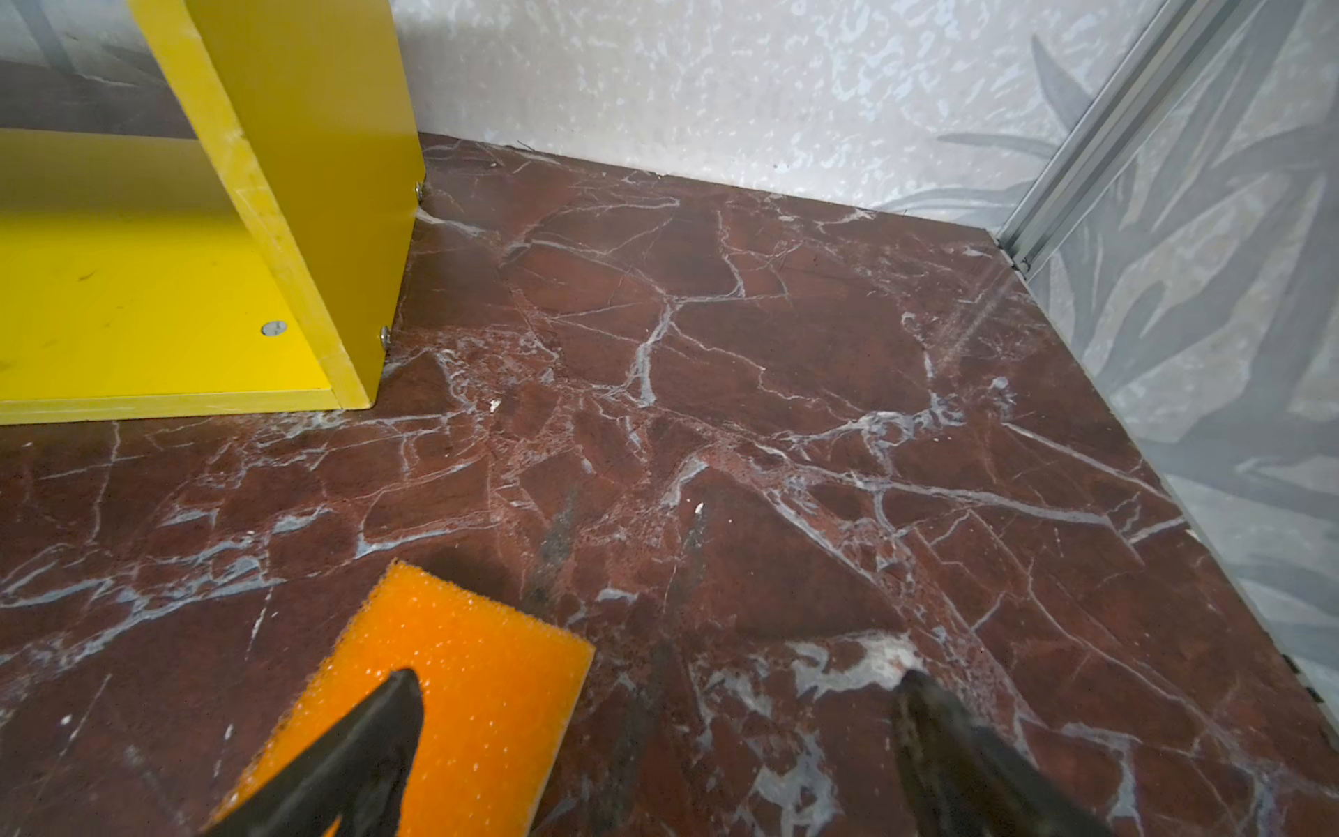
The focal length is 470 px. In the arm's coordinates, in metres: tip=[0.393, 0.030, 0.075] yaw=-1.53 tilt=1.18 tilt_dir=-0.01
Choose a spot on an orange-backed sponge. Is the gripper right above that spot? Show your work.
Orange-backed sponge: pixel (499, 669)
Spot straight below the gripper: (620, 751)
Error right in the image ≈ -0.036 m
Error up in the image ≈ 0.015 m
Image right, in the arm's axes = (cos(yaw), sin(yaw)) = (cos(-1.53), sin(-1.53)) = (0.041, -0.999)
Image up, in the arm's axes = (-sin(yaw), cos(yaw)) = (0.999, 0.041)
Move = error right × image right + error up × image up = -0.036 × (0.041, -0.999) + 0.015 × (0.999, 0.041) = (0.014, 0.037) m
New position = tip + move = (0.393, 0.030) + (0.014, 0.037) = (0.407, 0.067) m
Distance to move = √(0.014² + 0.037²) = 0.040 m
Lined up (within 0.02 m)? 0.040 ≥ 0.02, so no
